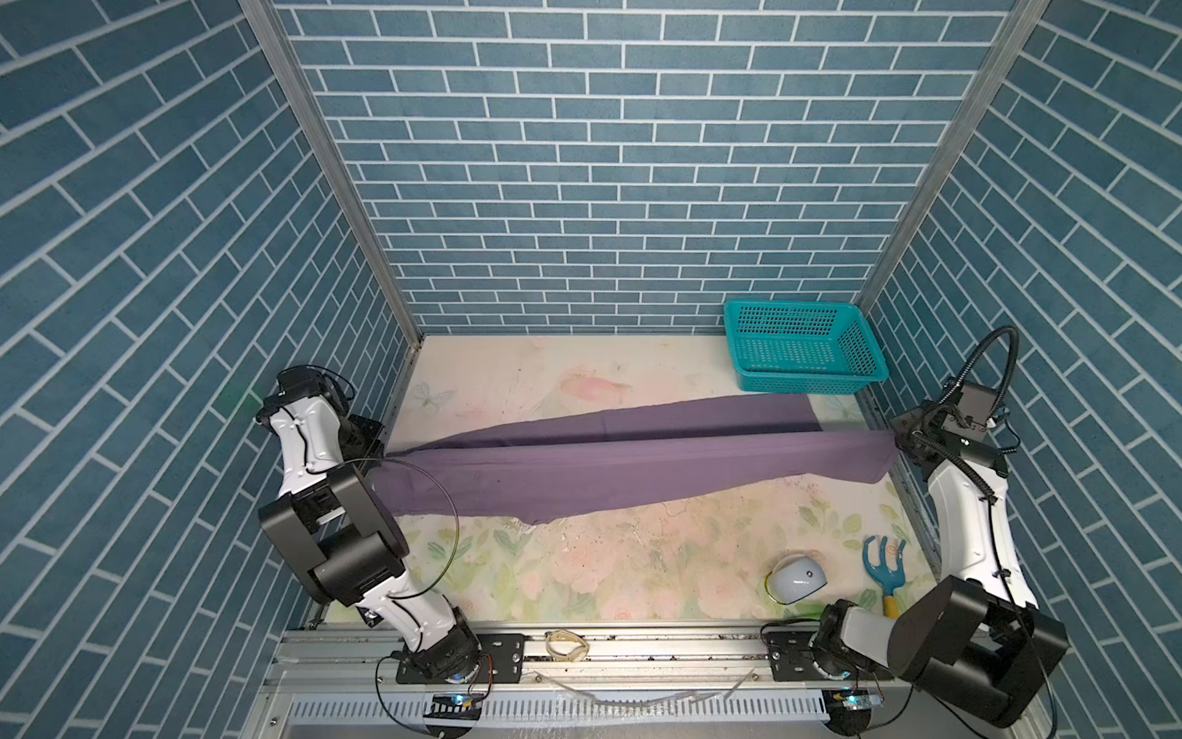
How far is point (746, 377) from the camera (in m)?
1.047
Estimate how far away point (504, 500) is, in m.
0.919
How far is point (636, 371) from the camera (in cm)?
117.0
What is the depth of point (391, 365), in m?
1.163
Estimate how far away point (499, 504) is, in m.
0.904
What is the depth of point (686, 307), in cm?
120.4
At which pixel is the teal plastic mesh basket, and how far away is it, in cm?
(772, 347), 122.5 cm
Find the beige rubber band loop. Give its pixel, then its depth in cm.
(577, 650), 75.2 cm
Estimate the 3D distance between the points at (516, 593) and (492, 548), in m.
0.100
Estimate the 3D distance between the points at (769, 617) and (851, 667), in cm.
14.2
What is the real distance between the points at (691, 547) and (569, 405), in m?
0.425
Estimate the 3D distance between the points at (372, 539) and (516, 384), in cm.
66.6
